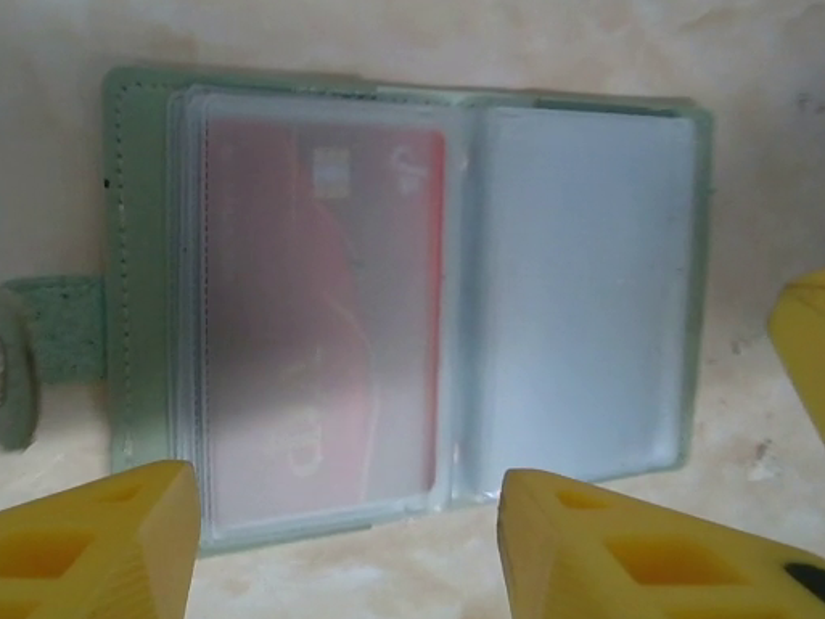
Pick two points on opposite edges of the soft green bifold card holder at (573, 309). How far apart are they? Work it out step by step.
Real size ≈ 10.5 cm
Opposite edges: (332, 533), (364, 81)
Apparent size = √((364 − 332)² + (533 − 81)²) = 453 px
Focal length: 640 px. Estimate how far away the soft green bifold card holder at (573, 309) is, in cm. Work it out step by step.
Depth = focal length × real size ÷ apparent size = 640 × 10.5 ÷ 453 = 14.8 cm
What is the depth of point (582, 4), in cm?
16.2
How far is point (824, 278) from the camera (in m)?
0.14
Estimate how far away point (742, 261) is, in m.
0.19
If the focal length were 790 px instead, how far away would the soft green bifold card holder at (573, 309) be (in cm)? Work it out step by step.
Depth = focal length × real size ÷ apparent size = 790 × 10.5 ÷ 453 = 18.3 cm
